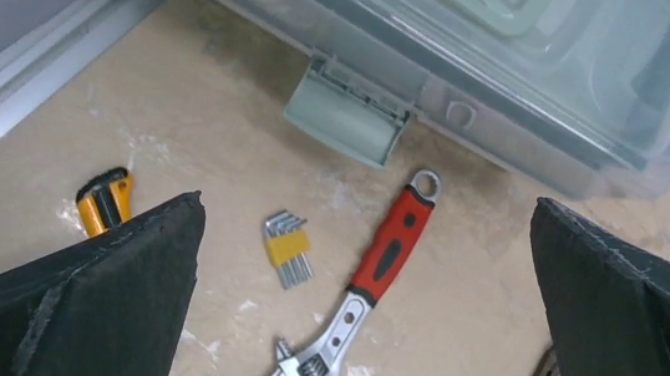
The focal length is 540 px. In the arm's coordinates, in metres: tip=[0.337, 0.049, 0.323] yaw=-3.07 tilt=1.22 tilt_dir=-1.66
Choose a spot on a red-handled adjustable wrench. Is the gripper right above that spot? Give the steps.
Red-handled adjustable wrench: at (305, 374)
Spot straight below the gripper: (225, 272)
Offset right in the image ≈ 0.065 m
Offset up in the image ≈ -0.074 m
Image right, in the arm's axes = (cos(yaw), sin(yaw)) = (cos(-3.07), sin(-3.07)) = (-0.997, -0.072)
Image up, in the arm's axes = (-sin(yaw), cos(yaw)) = (0.072, -0.997)
Move = offset right * image right + offset up * image up = 0.065 * (-0.997, -0.072) + (-0.074) * (0.072, -0.997) = (-0.070, 0.069) m
Goal = tip + move = (0.337, 0.049) + (-0.070, 0.069) = (0.267, 0.118) m
Distance to move = sqrt((-0.070)^2 + 0.069^2) = 0.098 m
Lined up (within 0.02 m)? 0.098 >= 0.02, so no
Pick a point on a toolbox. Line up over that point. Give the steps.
Toolbox: at (511, 1)
Spot straight below the gripper: (225, 272)
Offset right in the image ≈ 0.124 m
Offset up in the image ≈ 0.149 m
Image right, in the arm's axes = (cos(yaw), sin(yaw)) = (cos(-3.07), sin(-3.07)) = (-0.997, -0.072)
Image up, in the arm's axes = (-sin(yaw), cos(yaw)) = (0.072, -0.997)
Move = offset right * image right + offset up * image up = 0.124 * (-0.997, -0.072) + 0.149 * (0.072, -0.997) = (-0.113, -0.157) m
Goal = tip + move = (0.337, 0.049) + (-0.113, -0.157) = (0.224, -0.108) m
Distance to move = sqrt((-0.113)^2 + (-0.157)^2) = 0.193 m
Lined up to begin with (within 0.02 m)? 0.193 >= 0.02, so no
